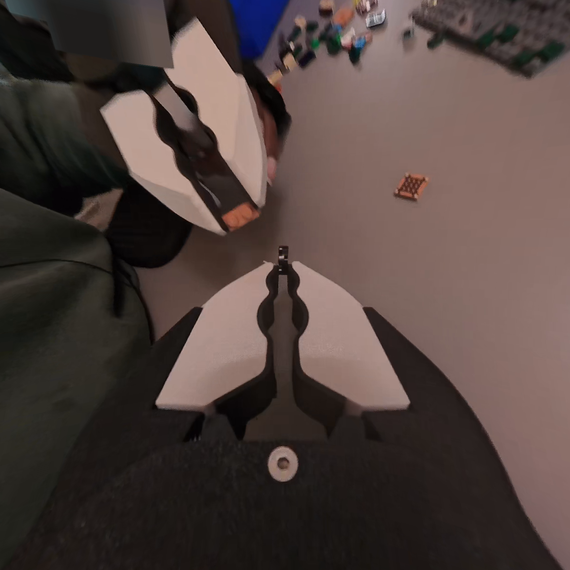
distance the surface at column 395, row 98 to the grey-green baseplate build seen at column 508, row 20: 74 mm
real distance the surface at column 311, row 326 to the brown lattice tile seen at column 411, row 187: 138 mm
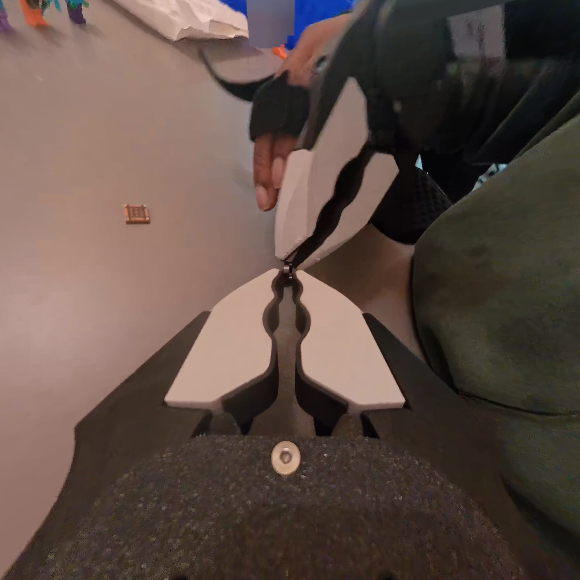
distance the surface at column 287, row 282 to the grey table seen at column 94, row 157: 204 mm
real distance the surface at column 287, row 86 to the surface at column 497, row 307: 206 mm
